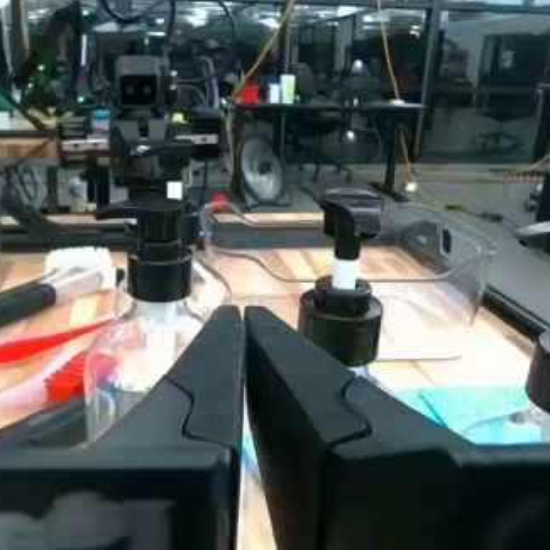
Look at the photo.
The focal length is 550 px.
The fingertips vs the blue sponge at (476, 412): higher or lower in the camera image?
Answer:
higher
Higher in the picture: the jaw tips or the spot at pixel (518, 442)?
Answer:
the jaw tips
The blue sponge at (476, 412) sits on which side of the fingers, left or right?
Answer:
right
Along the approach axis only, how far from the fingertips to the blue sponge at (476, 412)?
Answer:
approx. 23.6 cm
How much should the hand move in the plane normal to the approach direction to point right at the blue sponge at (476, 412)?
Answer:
right by 18.9 cm / down by 19.8 cm
